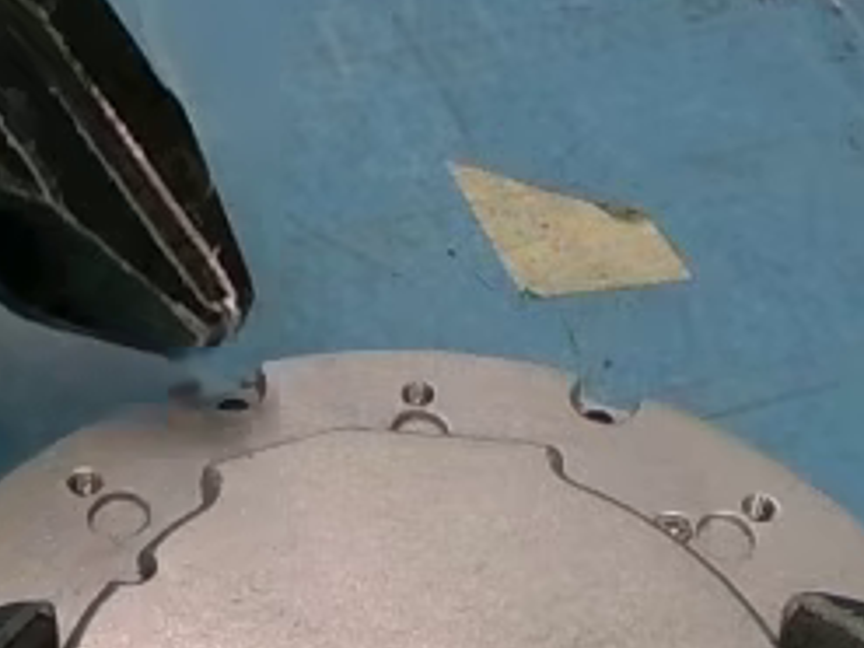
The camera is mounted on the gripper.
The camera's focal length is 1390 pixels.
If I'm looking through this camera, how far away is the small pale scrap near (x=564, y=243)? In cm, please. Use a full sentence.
The camera sees the small pale scrap near (x=564, y=243) at a depth of 19.5 centimeters.
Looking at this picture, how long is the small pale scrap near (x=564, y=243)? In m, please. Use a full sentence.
The maximum extent of the small pale scrap near (x=564, y=243) is roughly 0.029 meters.
